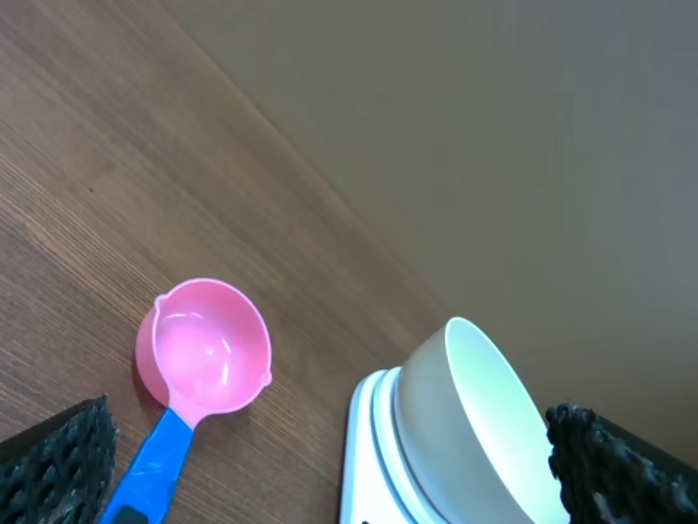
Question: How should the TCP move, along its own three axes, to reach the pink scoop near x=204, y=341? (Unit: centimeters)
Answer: 8.2 to the left, 9.3 down, 16.1 forward

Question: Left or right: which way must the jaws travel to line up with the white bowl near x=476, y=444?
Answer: right

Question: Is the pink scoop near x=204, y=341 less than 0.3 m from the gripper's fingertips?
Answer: yes

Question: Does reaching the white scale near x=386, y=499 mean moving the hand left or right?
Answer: right

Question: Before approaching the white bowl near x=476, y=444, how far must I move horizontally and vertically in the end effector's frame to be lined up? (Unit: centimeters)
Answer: 8.0 to the right, 14.9 down

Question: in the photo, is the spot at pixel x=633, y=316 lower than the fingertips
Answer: no

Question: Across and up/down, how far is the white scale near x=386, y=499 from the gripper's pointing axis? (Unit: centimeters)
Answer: 2.9 to the right, 20.6 down

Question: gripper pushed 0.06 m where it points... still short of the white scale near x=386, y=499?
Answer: yes

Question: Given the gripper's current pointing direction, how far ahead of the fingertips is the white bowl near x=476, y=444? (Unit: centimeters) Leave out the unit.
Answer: 13.4

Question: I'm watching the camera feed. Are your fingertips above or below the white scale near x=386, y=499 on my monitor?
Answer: above

